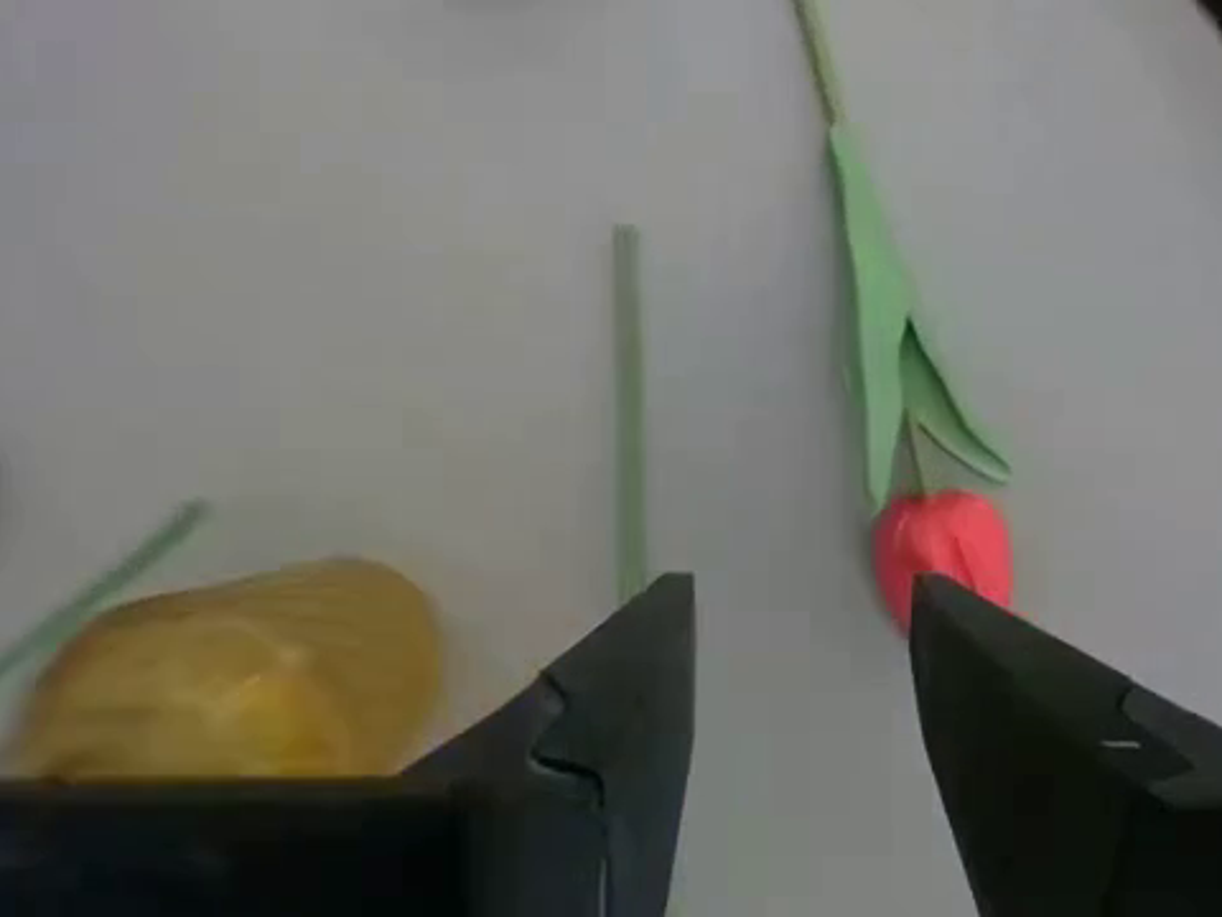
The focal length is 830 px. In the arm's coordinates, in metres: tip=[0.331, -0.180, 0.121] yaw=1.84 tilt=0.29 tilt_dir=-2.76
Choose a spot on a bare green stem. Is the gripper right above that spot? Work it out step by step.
Bare green stem: at (627, 406)
Spot straight below the gripper: (783, 499)
Offset right in the picture ≈ -0.045 m
Offset up in the picture ≈ 0.026 m
Picture right, in the arm's axes = (cos(yaw), sin(yaw)) = (cos(1.84), sin(1.84)) = (-0.266, 0.964)
Picture up, in the arm's axes = (-sin(yaw), cos(yaw)) = (-0.964, -0.266)
Move = offset right * picture right + offset up * picture up = -0.045 * (-0.266, 0.964) + 0.026 * (-0.964, -0.266) = (-0.013, -0.050) m
Target = tip + move = (0.331, -0.180) + (-0.013, -0.050) = (0.318, -0.230) m
Distance to move = sqrt((-0.013)^2 + (-0.050)^2) = 0.052 m
Lined up (within 0.02 m)? 0.052 >= 0.02, so no
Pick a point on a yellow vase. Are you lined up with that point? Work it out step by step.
Yellow vase: at (235, 668)
Spot straight below the gripper: (783, 499)
Offset right in the picture ≈ -0.111 m
Offset up in the picture ≈ -0.026 m
Picture right, in the arm's axes = (cos(yaw), sin(yaw)) = (cos(1.84), sin(1.84)) = (-0.266, 0.964)
Picture up, in the arm's axes = (-sin(yaw), cos(yaw)) = (-0.964, -0.266)
Move = offset right * picture right + offset up * picture up = -0.111 * (-0.266, 0.964) + (-0.026) * (-0.964, -0.266) = (0.055, -0.100) m
Target = tip + move = (0.331, -0.180) + (0.055, -0.100) = (0.386, -0.280) m
Distance to move = sqrt(0.055^2 + (-0.100)^2) = 0.114 m
Lined up (within 0.02 m)? 0.114 >= 0.02, so no
